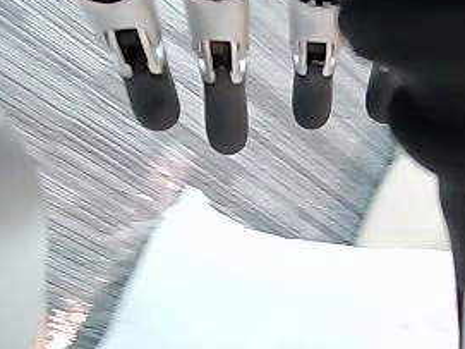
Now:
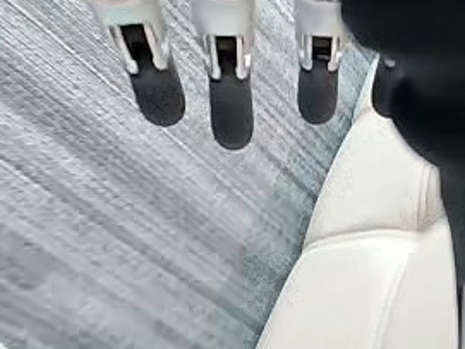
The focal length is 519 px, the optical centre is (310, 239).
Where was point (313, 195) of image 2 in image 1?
hidden
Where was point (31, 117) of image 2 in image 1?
hidden
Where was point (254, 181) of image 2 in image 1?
[353, 105]
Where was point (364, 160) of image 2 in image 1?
hidden
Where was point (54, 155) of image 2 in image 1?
hidden
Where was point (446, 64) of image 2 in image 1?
on the gripper
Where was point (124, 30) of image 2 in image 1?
on the gripper
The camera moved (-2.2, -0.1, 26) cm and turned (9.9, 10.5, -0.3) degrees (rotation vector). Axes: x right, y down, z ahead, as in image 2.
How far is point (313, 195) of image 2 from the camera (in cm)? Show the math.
Same point in image 1: hidden, so can't triangulate
Depth by eye: about 64.3 cm
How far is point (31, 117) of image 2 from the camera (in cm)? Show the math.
Same point in image 1: hidden, so can't triangulate
Depth by eye: about 41.8 cm
